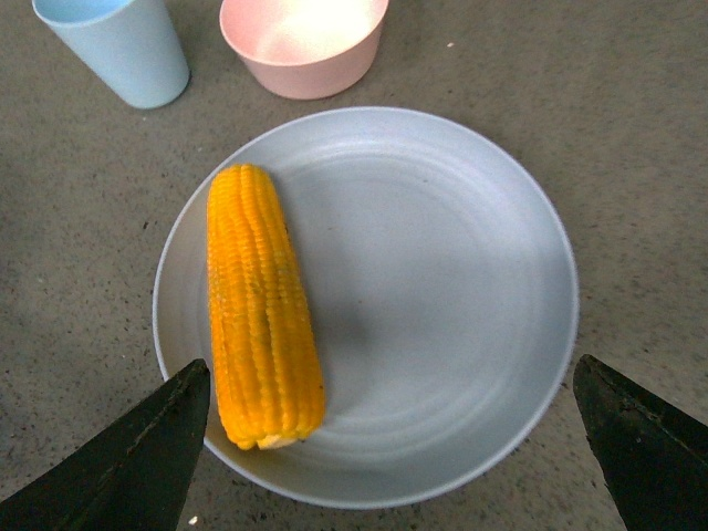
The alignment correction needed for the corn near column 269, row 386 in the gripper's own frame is 4.6 cm to the left and 7.3 cm down.
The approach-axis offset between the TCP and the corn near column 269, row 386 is 6.8 cm.
